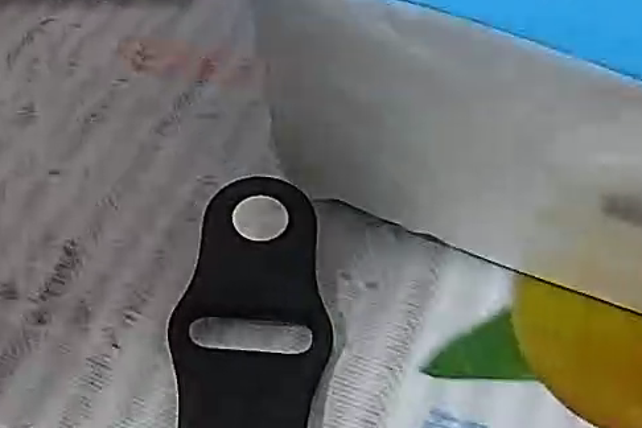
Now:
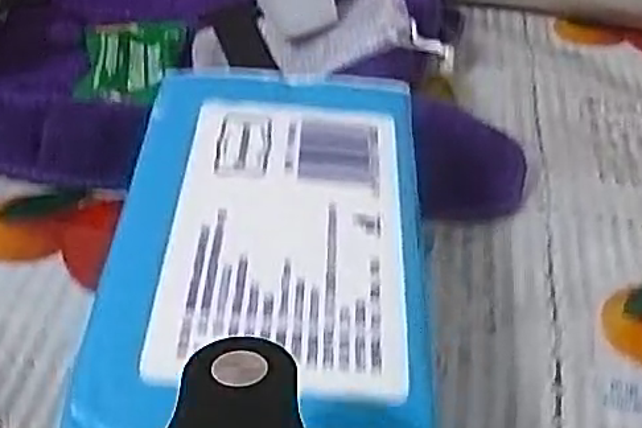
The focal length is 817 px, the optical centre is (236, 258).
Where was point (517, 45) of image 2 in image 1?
out of view
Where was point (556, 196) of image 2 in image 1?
out of view
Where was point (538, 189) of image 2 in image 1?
out of view
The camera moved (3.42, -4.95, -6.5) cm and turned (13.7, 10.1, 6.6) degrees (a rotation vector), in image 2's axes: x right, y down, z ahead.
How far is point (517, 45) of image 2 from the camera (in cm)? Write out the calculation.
In image 1: out of view, so can't triangulate
Depth ≈ 42.5 cm
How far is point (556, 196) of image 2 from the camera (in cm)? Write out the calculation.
In image 1: out of view, so can't triangulate
Depth ≈ 32.8 cm
